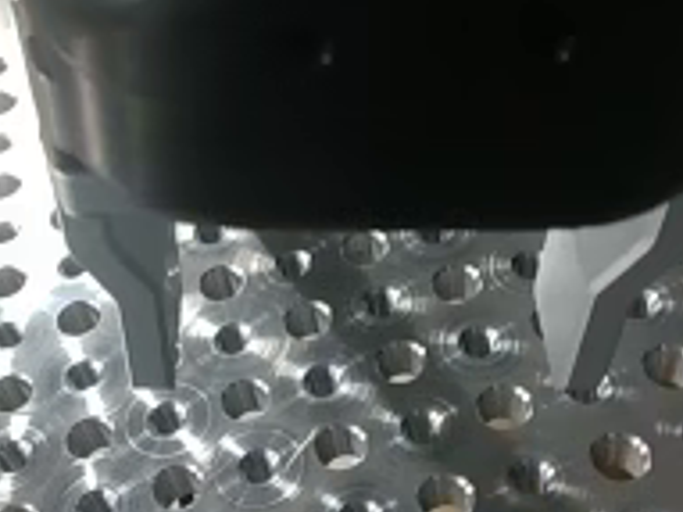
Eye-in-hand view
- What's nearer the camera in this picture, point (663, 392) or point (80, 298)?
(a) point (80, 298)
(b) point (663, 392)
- (b) point (663, 392)
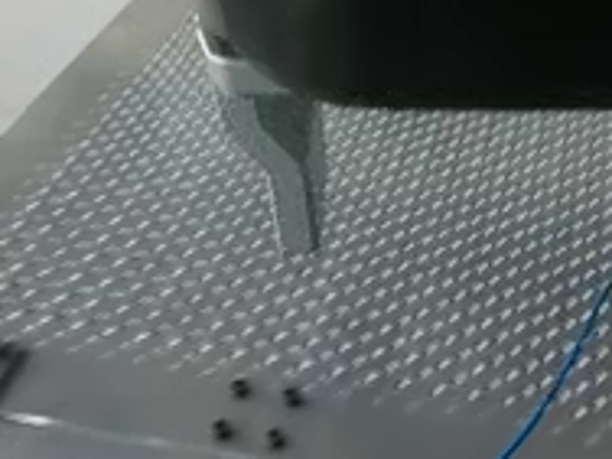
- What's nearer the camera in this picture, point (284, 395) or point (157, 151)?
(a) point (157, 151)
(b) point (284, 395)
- (b) point (284, 395)
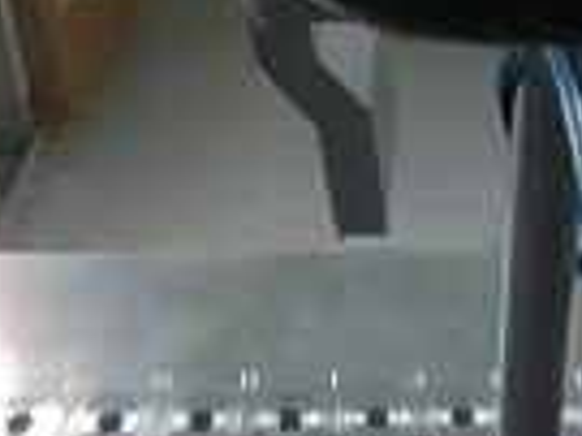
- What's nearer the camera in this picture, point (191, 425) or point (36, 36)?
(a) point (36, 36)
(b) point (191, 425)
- (b) point (191, 425)
